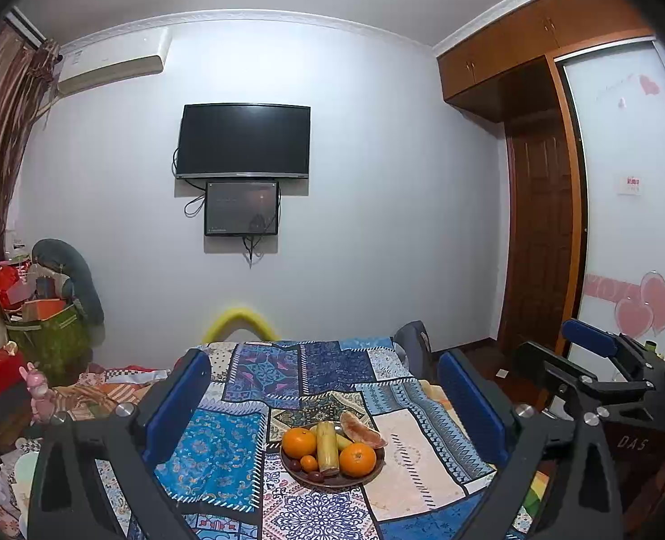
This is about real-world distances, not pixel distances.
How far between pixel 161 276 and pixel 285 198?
832mm

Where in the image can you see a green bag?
(55,337)

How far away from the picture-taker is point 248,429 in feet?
1.59

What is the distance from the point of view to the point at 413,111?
164.7cm

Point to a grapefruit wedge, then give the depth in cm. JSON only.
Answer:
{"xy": [361, 429], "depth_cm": 44.0}

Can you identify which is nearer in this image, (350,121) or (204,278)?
(204,278)

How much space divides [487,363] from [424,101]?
2.07m

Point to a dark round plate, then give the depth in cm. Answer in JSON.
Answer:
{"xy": [372, 476], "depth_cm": 36.8}

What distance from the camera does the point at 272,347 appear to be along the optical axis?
84.1 cm

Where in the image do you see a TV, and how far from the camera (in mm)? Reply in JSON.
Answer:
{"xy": [244, 140], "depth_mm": 1291}

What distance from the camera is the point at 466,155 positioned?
1833 mm

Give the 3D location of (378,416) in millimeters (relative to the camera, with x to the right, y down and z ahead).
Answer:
(108, 341, 576)

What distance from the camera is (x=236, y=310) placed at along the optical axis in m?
1.45

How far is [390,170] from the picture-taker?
1.65 m

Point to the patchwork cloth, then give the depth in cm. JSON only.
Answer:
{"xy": [253, 454], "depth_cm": 41.4}

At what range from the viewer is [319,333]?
5.430 feet

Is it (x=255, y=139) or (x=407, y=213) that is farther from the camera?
(x=407, y=213)

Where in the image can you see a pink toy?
(40, 392)

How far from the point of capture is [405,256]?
1767mm

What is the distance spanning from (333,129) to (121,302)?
1.61 m

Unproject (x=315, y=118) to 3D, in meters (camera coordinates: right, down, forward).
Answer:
(-0.098, -0.895, 1.461)

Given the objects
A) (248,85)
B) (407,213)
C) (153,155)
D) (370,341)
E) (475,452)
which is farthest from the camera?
(407,213)

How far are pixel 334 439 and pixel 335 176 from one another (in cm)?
140.7
